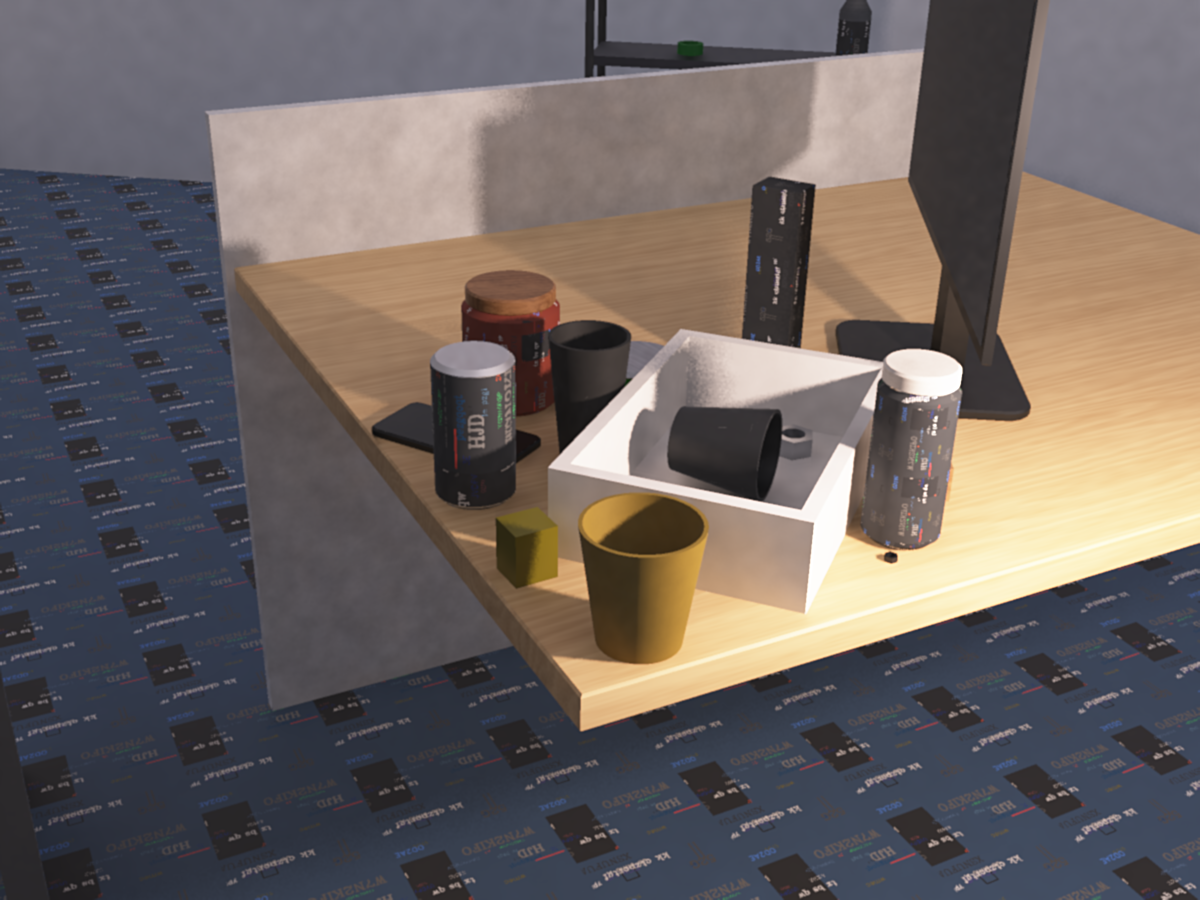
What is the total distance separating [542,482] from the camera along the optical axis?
1.153 meters

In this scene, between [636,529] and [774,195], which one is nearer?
[636,529]

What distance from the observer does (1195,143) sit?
3.679 meters

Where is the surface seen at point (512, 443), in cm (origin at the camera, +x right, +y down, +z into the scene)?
(-7.0, -0.5, 110.2)

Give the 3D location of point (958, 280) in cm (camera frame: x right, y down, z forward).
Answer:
(31.2, -14.8, 120.6)

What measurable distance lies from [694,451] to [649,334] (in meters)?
0.369

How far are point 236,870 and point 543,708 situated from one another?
471 millimetres

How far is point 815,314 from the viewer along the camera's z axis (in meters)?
1.513

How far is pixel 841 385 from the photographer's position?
3.983 ft

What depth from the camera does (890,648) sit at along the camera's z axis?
205.4 centimetres

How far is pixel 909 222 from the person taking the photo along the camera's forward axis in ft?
5.970

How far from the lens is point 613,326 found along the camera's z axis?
117.1 cm

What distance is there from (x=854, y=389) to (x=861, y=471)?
126 millimetres

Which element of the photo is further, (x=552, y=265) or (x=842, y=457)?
(x=552, y=265)

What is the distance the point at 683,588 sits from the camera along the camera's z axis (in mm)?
901

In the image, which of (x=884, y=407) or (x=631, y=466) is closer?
(x=884, y=407)

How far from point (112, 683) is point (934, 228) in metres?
1.288
